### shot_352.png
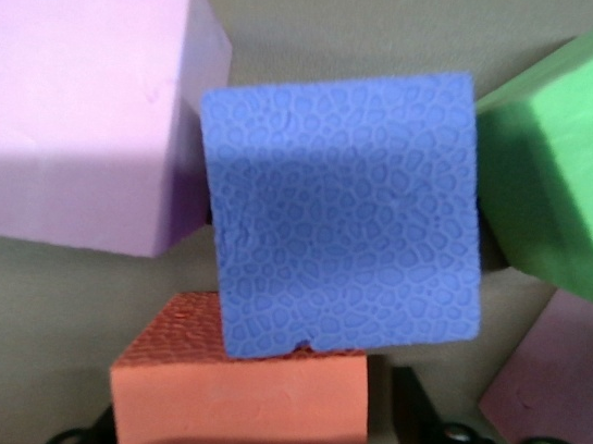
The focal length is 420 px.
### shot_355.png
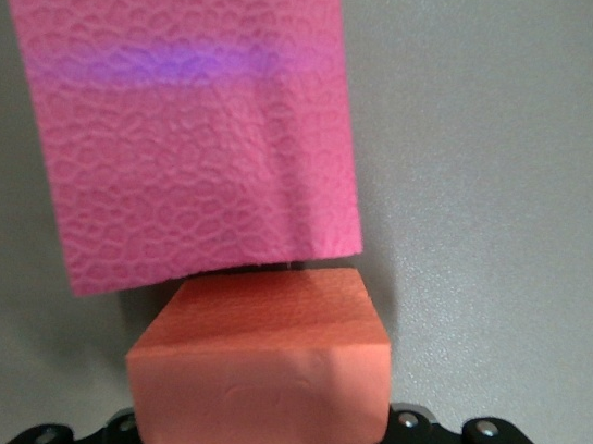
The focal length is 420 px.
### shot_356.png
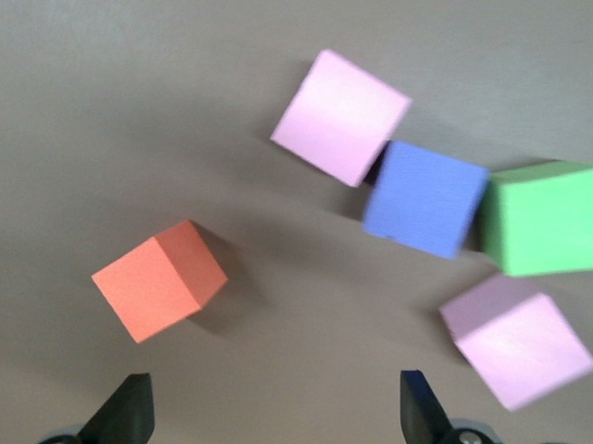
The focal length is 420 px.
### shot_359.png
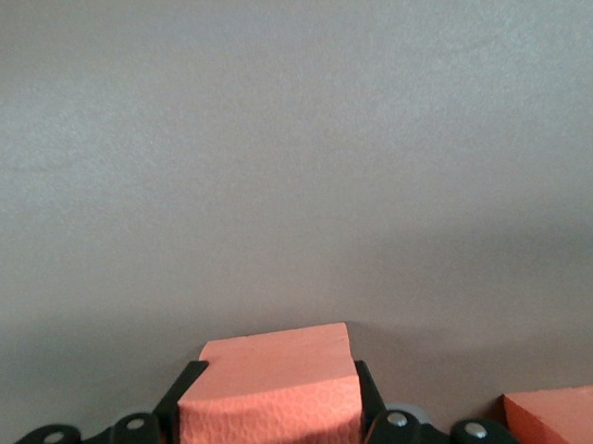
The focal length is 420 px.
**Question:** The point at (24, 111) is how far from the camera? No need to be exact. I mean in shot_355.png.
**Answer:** about 6 inches

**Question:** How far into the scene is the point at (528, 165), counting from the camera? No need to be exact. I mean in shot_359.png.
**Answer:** about 7 inches

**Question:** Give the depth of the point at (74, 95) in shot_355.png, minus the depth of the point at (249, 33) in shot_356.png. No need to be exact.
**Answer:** -9 inches

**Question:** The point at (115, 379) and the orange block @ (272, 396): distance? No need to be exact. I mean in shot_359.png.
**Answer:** about 5 inches

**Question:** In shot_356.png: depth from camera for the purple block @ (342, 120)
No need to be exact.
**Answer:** about 10 inches

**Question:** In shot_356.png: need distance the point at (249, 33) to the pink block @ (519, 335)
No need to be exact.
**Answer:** about 11 inches

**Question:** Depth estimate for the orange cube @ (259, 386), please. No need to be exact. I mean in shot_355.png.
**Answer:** about 4 inches

